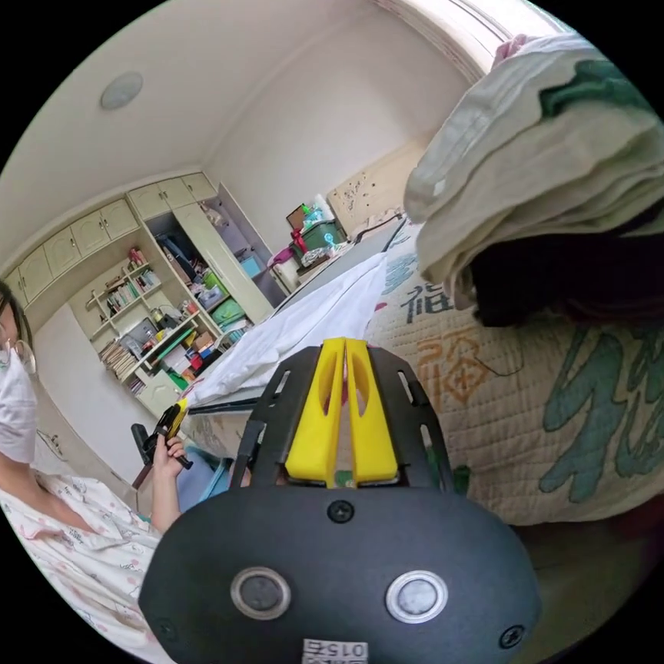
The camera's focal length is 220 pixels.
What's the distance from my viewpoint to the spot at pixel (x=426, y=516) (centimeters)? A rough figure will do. about 4cm
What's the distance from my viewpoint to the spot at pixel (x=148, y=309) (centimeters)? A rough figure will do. about 302cm
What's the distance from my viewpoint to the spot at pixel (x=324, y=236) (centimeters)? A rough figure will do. about 299cm
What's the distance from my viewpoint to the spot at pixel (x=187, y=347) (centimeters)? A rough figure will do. about 330cm
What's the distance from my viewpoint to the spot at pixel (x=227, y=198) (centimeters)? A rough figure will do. about 366cm
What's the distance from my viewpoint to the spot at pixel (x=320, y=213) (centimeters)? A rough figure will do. about 320cm
